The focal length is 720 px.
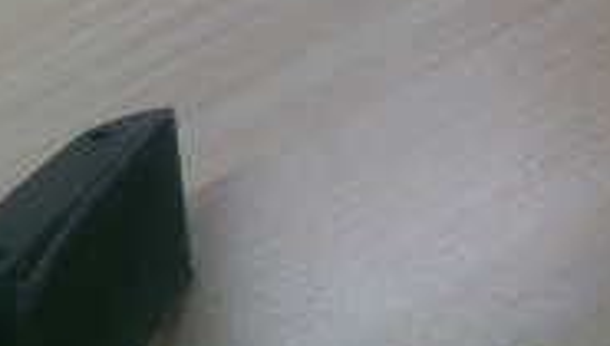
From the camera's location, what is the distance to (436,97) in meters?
0.120

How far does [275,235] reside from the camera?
4.49 inches

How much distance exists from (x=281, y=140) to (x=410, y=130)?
0.070 feet

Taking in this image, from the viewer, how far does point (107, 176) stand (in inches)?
3.08

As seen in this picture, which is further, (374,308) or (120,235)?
(374,308)

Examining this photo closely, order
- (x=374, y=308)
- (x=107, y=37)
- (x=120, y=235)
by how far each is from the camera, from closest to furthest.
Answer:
(x=120, y=235)
(x=374, y=308)
(x=107, y=37)

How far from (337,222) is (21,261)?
0.184ft

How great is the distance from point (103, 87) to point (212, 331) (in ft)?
0.153

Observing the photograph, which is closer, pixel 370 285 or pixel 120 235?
pixel 120 235

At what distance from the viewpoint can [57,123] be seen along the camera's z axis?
0.126 metres

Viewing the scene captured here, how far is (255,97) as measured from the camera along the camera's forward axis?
123mm

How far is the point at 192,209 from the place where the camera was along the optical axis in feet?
0.384

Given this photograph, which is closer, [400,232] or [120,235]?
[120,235]

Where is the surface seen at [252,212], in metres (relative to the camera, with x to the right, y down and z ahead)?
(-0.008, 0.006, 0.116)

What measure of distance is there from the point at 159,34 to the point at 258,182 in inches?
1.36

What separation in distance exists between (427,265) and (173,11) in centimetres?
6.5

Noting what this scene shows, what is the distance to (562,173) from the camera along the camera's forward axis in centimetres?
11.2

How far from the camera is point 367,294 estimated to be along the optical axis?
4.28 inches

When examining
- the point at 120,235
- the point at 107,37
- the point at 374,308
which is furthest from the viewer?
the point at 107,37

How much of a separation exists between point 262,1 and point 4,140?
0.049 metres

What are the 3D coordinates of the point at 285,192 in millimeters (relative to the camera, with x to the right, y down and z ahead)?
(-3, 3, 116)

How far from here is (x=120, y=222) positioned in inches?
3.15

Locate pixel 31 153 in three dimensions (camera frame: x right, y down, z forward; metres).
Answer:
(-0.044, -0.004, 0.124)
